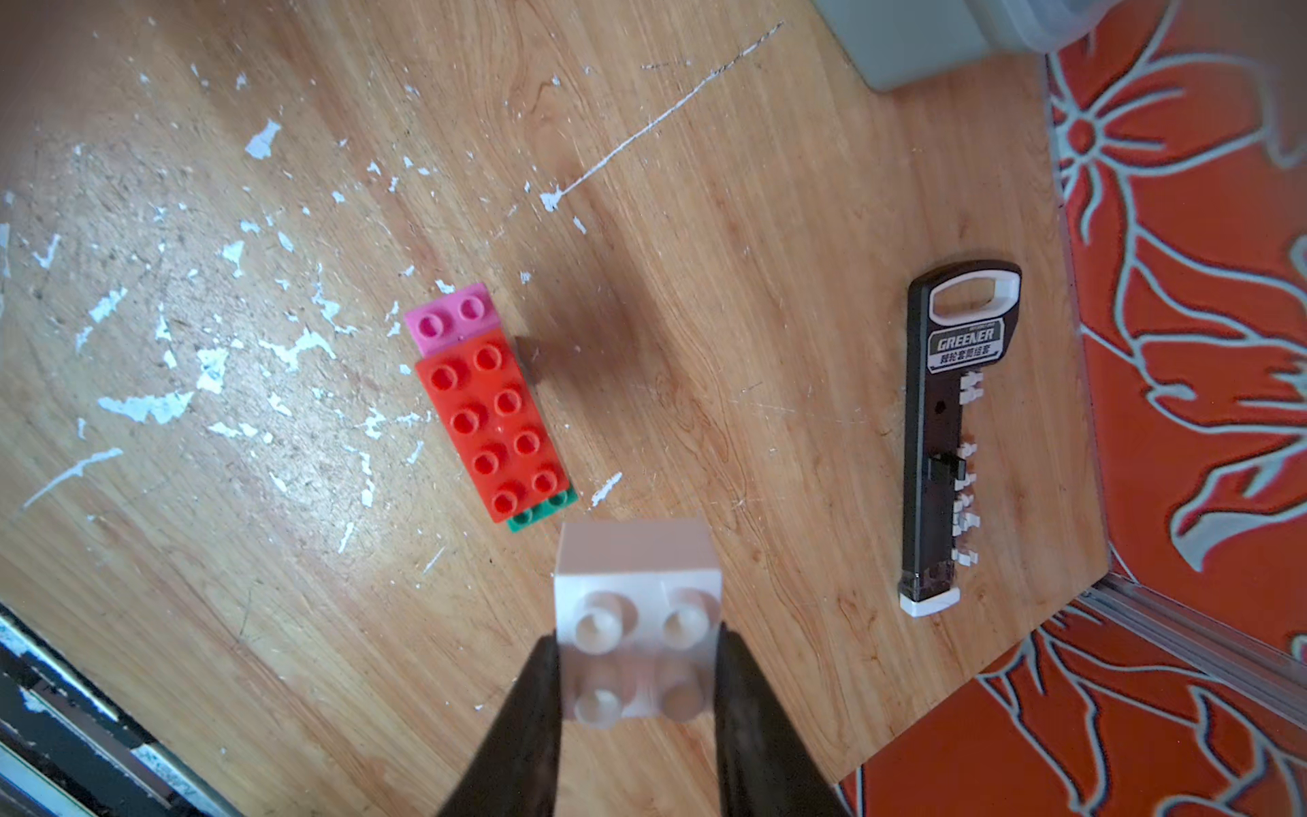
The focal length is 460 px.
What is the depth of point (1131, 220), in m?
0.35
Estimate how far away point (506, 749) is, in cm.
6.6
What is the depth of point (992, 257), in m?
0.35
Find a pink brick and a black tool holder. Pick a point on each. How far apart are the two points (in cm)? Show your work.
Pink brick: at (460, 316), depth ≈ 17.3 cm
Black tool holder: at (955, 344), depth ≈ 34.5 cm
Gap in the image plane ≈ 30.6 cm
Depth gap = 34.5 - 17.3 = 17.2 cm
Distance = √(gap in the image plane² + depth gap²) = √(30.6² + 17.2²) = 35.1 cm
